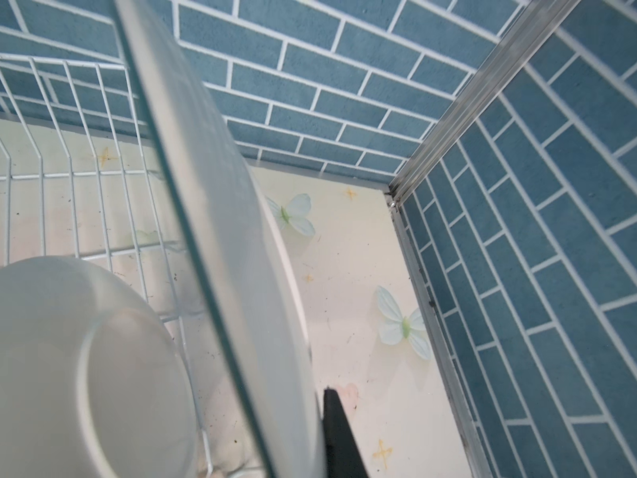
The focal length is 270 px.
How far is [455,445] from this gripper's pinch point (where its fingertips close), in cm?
35.0

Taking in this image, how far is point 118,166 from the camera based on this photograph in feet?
1.177

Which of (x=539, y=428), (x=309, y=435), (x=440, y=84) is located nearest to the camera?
(x=309, y=435)

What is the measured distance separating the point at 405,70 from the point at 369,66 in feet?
0.187

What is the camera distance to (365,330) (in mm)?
368

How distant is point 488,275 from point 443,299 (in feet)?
0.309

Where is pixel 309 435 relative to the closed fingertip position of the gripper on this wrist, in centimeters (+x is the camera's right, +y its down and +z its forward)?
(0.1, -0.8, -2.7)

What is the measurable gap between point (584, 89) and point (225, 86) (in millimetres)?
441

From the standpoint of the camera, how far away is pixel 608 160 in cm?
29.8

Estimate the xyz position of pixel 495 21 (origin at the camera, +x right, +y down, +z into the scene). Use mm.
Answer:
(232, -267, 372)

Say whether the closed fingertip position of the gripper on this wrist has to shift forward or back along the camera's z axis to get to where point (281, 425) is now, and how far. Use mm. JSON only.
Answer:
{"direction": "back", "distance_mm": 35}

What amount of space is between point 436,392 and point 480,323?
12.5 centimetres

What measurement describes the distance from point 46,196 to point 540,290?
0.603 meters

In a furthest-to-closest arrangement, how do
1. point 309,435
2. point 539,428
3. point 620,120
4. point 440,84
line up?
point 440,84 → point 539,428 → point 620,120 → point 309,435

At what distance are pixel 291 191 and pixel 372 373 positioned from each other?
0.284 m

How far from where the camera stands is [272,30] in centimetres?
33.7

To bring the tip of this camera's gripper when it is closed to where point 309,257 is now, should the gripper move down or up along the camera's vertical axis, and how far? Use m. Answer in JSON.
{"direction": "up", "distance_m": 0.027}

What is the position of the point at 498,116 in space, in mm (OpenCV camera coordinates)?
(269, -171, 417)

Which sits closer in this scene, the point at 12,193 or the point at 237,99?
the point at 12,193

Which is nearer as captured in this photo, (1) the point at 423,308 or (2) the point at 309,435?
(2) the point at 309,435

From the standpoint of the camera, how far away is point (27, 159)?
320 millimetres

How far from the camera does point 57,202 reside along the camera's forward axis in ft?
1.004

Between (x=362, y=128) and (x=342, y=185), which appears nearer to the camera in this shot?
(x=362, y=128)

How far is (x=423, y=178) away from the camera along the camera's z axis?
55.2cm

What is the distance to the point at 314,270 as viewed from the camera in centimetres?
38.9

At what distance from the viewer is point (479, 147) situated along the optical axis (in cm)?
44.2

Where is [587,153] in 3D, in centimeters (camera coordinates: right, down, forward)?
(30.3, -9.1, 31.5)
